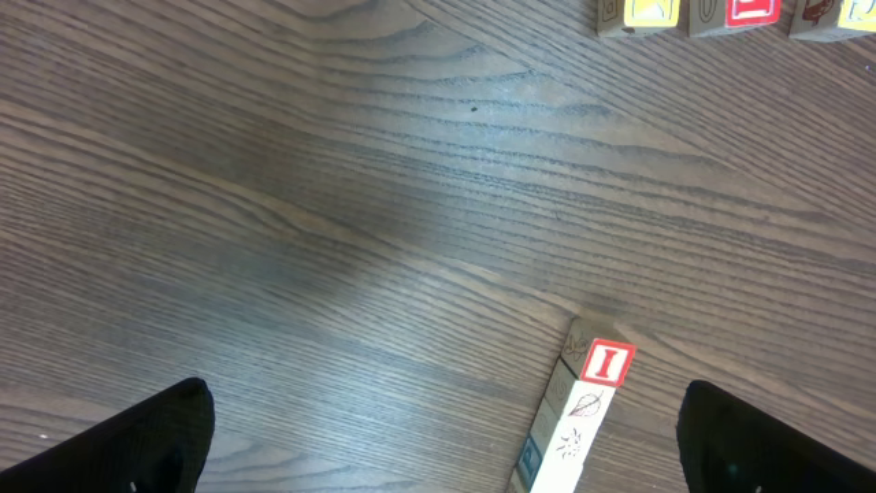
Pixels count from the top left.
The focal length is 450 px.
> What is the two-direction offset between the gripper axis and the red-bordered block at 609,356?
right 10.6 centimeters, then down 11.0 centimeters
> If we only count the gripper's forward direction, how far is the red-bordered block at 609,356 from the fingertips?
about 14.7 centimeters
